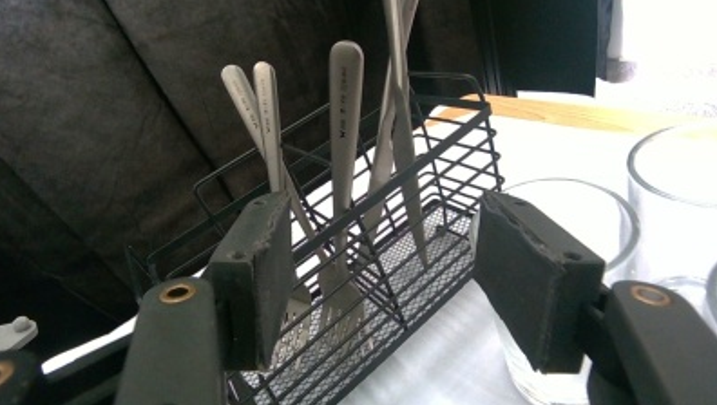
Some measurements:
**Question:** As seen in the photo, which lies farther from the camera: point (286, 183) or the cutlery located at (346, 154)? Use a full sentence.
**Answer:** Of point (286, 183) and the cutlery located at (346, 154), the one sitting further away is point (286, 183).

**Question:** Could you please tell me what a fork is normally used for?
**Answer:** Picking up and eating food.

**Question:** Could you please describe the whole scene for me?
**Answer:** A black wire basket holding metal cutlery stands on a table with a white covering, with clear glasses to its right. Two dark gripper fingers reach in from the bottom of the view, and dark fabric-like material fills the background on the left. Bright light comes in at the upper right.

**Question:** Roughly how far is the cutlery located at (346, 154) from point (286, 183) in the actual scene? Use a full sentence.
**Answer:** The 3D distance between the cutlery located at (346, 154) and point (286, 183) comes to 7.4 centimeters.

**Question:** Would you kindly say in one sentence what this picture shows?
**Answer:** The picture shows a robot gripper in front of a black wire rack of metal utensils, with clear glasses beside it on a white-covered table.

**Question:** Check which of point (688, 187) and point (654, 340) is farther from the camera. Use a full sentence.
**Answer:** Between point (688, 187) and point (654, 340), the object deeper in the scene is point (688, 187).

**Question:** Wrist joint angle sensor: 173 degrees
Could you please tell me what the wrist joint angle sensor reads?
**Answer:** 173 degrees.

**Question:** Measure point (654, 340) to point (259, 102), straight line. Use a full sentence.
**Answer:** The real-world distance between point (654, 340) and point (259, 102) is approximately 20.1 centimeters.

